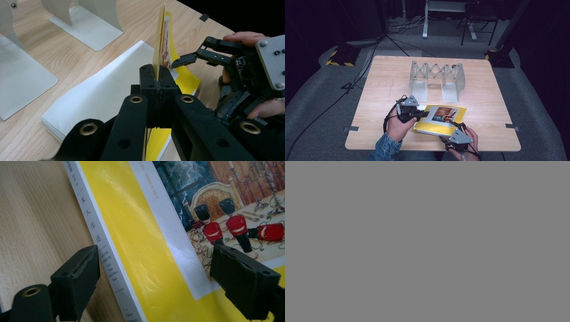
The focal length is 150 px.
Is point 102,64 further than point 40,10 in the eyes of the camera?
No

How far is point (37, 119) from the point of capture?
0.639 ft

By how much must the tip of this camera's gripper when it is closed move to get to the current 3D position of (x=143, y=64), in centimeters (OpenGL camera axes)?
(-0.8, 3.4, -17.9)

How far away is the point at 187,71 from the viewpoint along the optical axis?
0.280m

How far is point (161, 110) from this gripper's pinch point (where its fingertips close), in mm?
29

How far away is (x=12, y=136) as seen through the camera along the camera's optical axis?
17.9cm

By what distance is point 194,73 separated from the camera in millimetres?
310

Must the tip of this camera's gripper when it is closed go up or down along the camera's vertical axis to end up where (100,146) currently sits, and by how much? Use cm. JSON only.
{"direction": "down", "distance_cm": 2.3}

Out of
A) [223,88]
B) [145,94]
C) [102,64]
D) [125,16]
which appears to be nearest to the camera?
[145,94]

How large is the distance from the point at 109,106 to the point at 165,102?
0.518 feet

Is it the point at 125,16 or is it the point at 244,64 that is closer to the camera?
the point at 244,64

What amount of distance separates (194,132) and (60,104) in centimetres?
21.0

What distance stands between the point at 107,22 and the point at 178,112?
31.6 centimetres

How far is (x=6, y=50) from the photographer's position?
0.784ft

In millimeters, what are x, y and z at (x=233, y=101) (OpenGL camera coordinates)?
(124, -29, -197)

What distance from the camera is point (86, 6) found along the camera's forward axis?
33.4 centimetres

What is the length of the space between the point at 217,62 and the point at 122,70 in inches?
6.28

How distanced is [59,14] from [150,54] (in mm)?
191

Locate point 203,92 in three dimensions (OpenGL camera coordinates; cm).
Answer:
(12.1, -2.4, -28.7)

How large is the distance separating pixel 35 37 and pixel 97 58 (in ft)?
0.396

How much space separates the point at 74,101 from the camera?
0.719 feet

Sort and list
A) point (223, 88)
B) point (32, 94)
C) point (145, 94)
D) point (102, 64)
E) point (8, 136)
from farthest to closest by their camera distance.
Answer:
point (223, 88), point (102, 64), point (32, 94), point (8, 136), point (145, 94)

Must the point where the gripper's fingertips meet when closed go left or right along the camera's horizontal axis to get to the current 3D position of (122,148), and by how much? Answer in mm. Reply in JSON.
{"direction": "left", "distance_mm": 16}

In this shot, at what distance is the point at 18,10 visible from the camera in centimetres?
29.2

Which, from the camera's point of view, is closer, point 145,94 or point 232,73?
point 145,94

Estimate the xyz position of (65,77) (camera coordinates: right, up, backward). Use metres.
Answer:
(-0.126, 0.005, -0.238)

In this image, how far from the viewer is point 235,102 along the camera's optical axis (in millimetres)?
197
